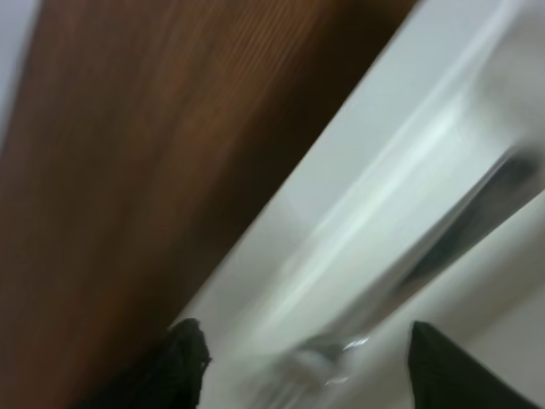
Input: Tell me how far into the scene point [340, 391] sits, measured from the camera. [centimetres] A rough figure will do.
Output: Roughly 19 cm
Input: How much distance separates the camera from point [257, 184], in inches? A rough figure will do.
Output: Roughly 7 in
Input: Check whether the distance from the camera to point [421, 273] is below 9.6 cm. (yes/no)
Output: No
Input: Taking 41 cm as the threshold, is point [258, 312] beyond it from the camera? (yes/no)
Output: No
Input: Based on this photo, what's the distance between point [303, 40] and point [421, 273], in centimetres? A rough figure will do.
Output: Roughly 12 cm
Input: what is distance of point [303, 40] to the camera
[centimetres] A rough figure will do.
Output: Roughly 17 cm
